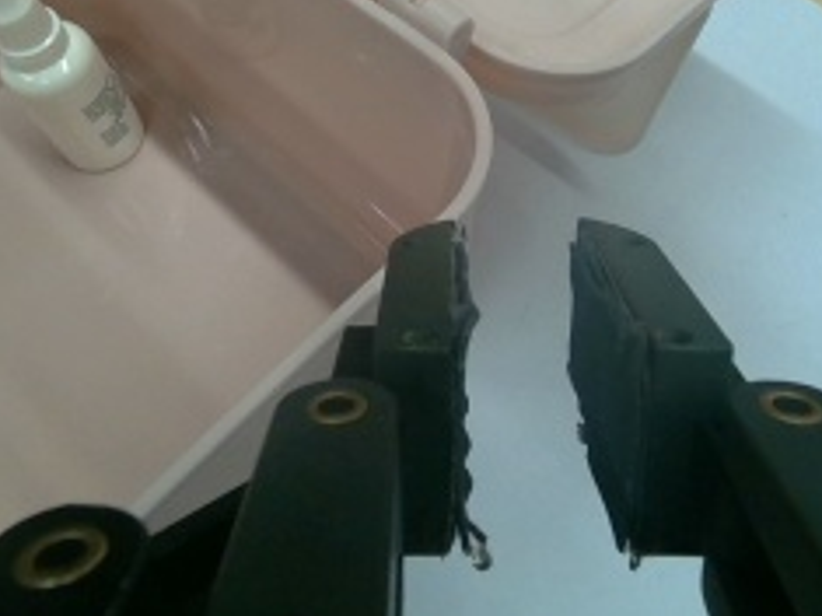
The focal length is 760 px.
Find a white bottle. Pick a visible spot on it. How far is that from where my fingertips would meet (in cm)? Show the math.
Where the fingertips would meet: pixel (513, 285), depth ≈ 11.2 cm
White bottle: pixel (54, 71), depth ≈ 23.7 cm
Forward = object depth - fingertip depth = 23.7 - 11.2 = 12.5 cm
Right of the fingertips ≈ -13.4 cm
Down from the fingertips ≈ -5.9 cm
Distance = √(forward² + right² + down²) = √(12.5² + (-13.4)² + (-5.9)²) = 19.3 cm
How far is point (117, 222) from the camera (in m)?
0.272
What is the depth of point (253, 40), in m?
0.215
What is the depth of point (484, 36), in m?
0.160
